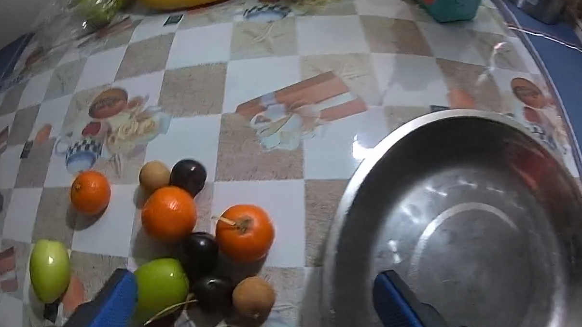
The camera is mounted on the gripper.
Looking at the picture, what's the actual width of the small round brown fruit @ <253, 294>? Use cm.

2.5

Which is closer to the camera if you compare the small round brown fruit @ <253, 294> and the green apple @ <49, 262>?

small round brown fruit

